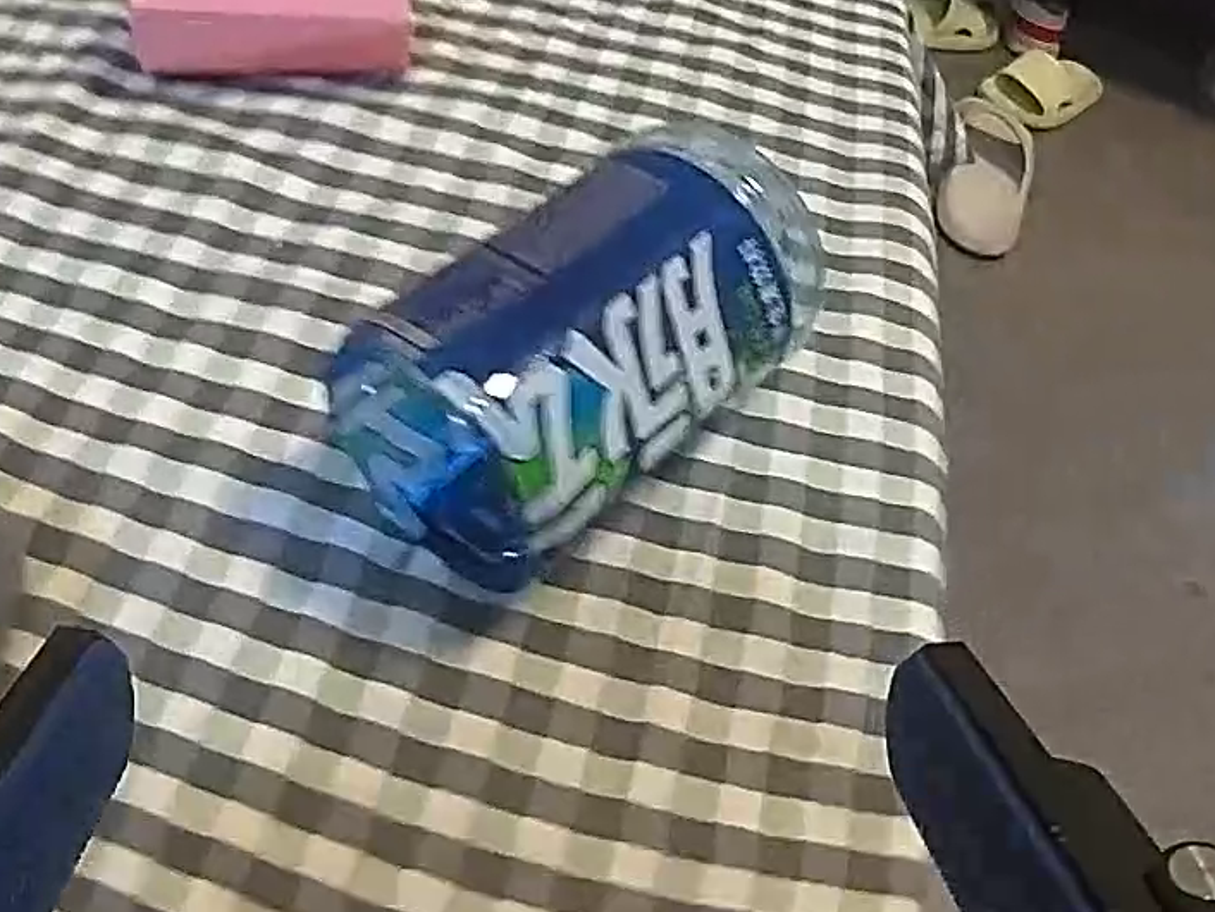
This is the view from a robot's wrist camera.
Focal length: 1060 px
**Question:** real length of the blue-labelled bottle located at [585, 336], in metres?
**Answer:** Around 0.125 m.

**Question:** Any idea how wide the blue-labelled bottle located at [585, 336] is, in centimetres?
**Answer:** Around 6.1 cm.

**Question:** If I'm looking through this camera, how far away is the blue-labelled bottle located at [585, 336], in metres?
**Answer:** Around 0.212 m.

